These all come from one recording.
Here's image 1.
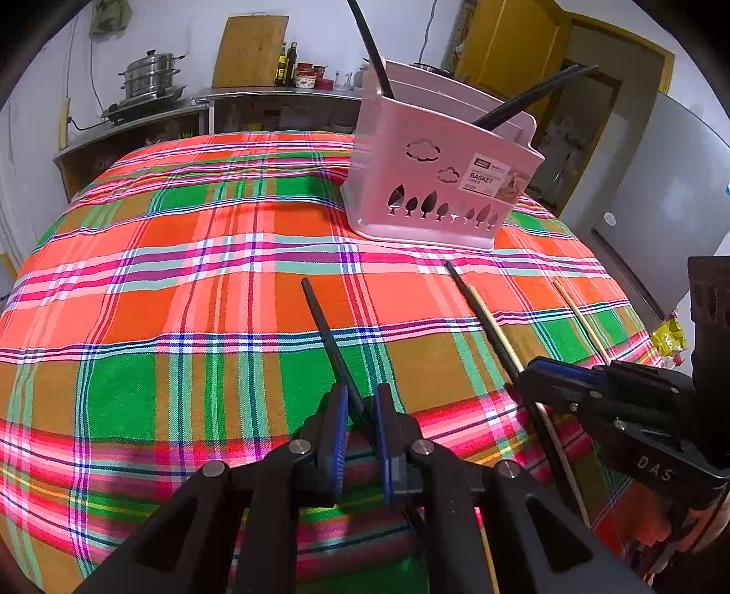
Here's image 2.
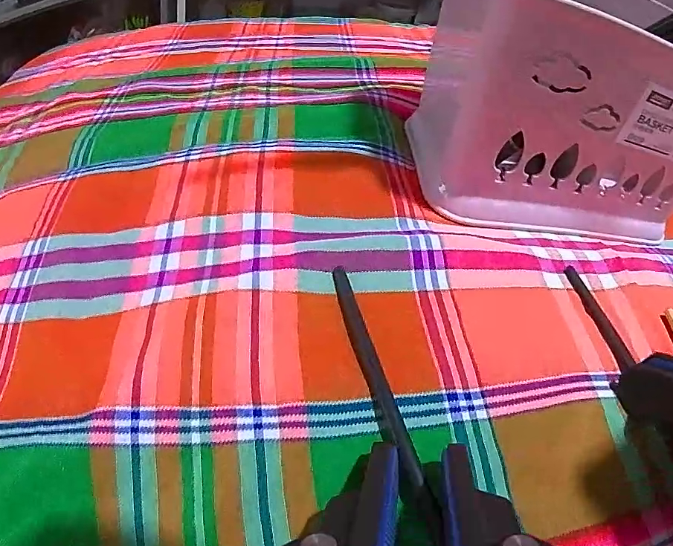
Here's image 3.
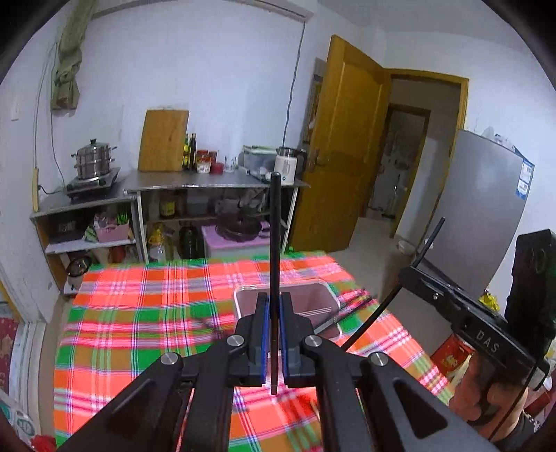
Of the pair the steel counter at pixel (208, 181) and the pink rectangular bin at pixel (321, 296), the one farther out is the steel counter.
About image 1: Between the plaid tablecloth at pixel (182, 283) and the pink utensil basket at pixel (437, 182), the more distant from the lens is the pink utensil basket.
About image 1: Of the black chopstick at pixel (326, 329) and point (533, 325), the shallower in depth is the black chopstick at pixel (326, 329).
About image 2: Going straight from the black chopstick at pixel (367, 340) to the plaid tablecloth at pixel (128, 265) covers 4 inches.
